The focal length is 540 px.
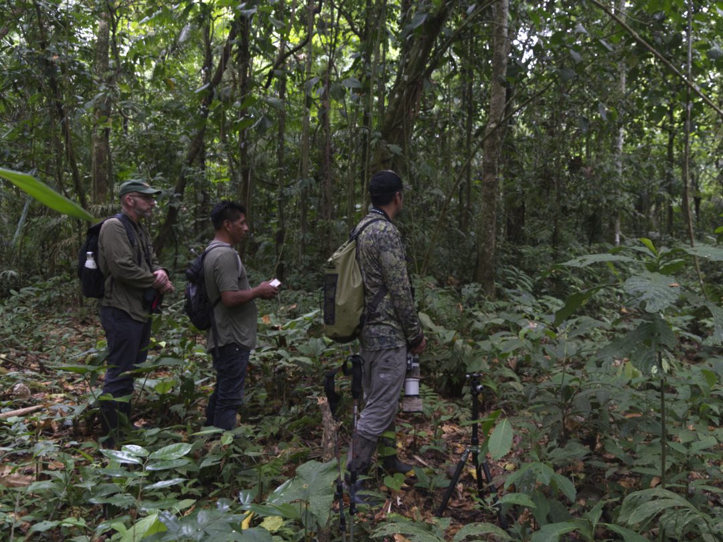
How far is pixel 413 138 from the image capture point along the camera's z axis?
29.3 ft

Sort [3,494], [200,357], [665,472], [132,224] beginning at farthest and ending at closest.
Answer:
[200,357] > [132,224] > [3,494] > [665,472]

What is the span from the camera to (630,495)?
2393mm

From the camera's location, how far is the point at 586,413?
3525 mm

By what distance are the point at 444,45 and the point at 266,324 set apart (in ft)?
10.3

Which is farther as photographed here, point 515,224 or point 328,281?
point 515,224

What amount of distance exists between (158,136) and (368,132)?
7045 millimetres

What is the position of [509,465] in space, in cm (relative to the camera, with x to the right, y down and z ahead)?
(108, 141, 394)

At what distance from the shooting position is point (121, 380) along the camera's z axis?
404cm

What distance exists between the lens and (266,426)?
4172mm

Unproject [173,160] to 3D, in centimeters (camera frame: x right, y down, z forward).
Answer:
(-378, -221, 1086)

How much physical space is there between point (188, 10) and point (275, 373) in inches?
135

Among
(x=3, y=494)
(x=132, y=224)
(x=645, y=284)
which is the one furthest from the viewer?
(x=132, y=224)

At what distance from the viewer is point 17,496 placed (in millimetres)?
2734

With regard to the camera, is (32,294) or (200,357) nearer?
(200,357)

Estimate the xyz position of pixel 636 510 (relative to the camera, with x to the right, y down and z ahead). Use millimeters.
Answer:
(1129, 983, 2217)

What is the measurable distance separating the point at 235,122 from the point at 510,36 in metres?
4.92

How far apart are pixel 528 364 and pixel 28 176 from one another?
5230 mm

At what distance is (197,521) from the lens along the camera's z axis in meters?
1.75

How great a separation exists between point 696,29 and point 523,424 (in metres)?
3.60

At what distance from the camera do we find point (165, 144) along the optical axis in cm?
1056

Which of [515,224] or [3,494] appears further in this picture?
[515,224]

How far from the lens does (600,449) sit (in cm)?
389
